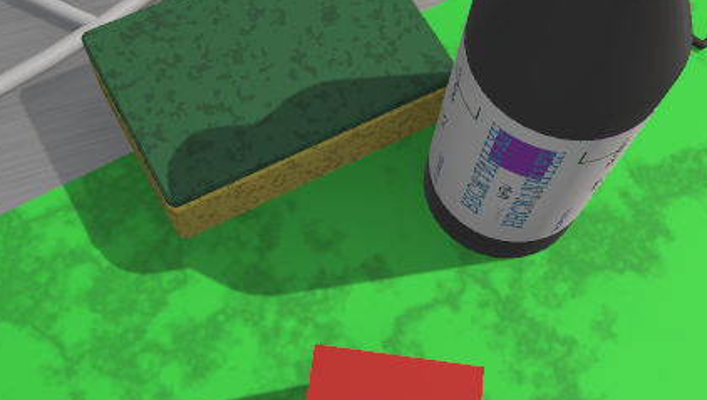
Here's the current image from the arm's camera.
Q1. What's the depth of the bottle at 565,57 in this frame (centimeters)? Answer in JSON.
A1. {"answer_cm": 19.3}

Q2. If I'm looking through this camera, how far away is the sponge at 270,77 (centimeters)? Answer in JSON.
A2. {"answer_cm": 27.4}

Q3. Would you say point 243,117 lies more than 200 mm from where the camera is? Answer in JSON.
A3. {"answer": true}

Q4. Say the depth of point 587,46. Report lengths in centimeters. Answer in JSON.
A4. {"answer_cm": 19.0}

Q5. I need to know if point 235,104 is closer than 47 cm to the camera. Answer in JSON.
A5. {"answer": true}

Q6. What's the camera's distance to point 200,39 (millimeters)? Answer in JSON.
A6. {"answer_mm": 278}

